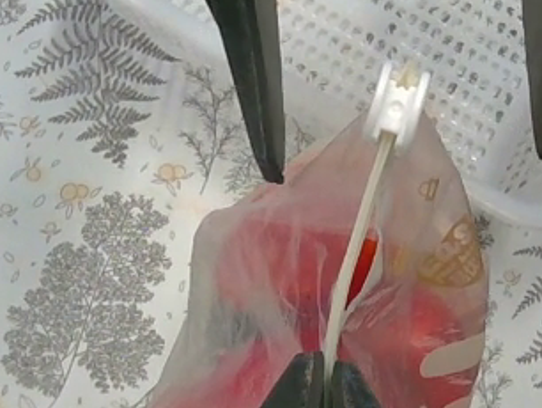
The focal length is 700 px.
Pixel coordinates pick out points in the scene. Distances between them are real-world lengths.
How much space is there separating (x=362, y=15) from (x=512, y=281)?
21.2cm

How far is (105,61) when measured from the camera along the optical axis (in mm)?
471

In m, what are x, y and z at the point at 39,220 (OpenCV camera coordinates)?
(-0.138, 0.011, 0.433)

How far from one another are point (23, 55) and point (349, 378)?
1.319 feet

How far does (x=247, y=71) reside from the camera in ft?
0.486

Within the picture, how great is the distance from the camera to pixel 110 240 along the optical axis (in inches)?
17.03

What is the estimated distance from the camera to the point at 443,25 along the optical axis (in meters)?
0.502

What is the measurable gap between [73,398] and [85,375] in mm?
15

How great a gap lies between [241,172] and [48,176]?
118mm

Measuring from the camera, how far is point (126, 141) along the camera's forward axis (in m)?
0.455

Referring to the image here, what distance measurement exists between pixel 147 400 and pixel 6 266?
0.377ft

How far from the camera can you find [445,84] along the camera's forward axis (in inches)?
19.22

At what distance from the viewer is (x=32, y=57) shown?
0.467 metres

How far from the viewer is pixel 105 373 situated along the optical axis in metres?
0.406

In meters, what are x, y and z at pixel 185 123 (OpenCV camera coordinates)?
(-0.054, -0.050, 0.462)

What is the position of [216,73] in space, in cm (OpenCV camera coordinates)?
(-3.4, -8.4, 47.5)

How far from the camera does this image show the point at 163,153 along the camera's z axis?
0.454 metres

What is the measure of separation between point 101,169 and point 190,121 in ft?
0.209
